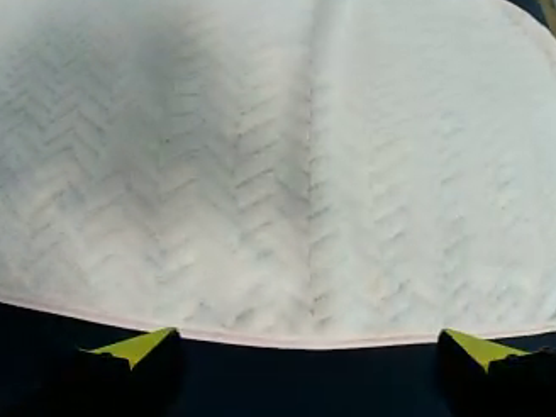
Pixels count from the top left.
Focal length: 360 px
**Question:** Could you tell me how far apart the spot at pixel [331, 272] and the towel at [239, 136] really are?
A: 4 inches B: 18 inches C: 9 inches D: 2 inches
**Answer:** A: 4 inches

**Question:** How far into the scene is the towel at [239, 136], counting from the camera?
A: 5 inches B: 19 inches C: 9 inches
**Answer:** C: 9 inches

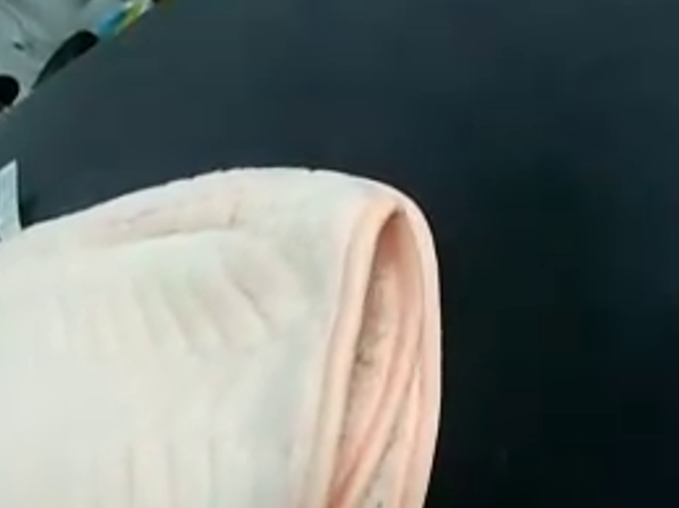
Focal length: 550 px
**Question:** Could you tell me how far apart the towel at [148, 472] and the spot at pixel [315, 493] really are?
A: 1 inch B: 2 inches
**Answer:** B: 2 inches

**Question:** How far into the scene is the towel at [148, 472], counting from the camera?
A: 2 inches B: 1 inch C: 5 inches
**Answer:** C: 5 inches

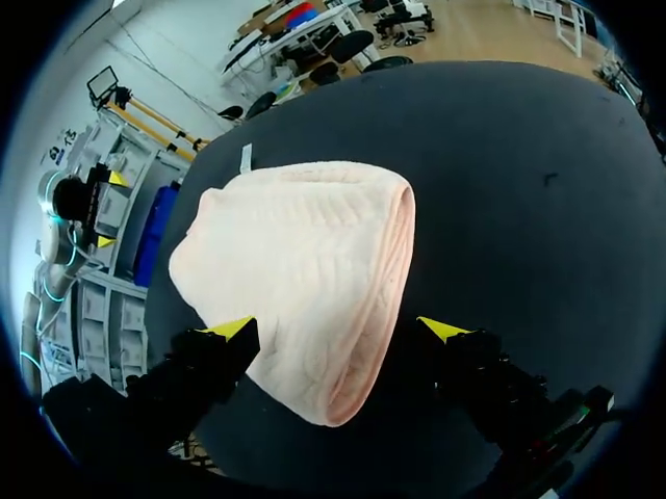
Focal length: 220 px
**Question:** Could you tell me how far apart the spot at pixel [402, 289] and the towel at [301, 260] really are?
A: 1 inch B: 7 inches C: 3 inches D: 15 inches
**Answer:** C: 3 inches

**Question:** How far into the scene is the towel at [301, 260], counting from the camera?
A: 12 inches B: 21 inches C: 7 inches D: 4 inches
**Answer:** C: 7 inches

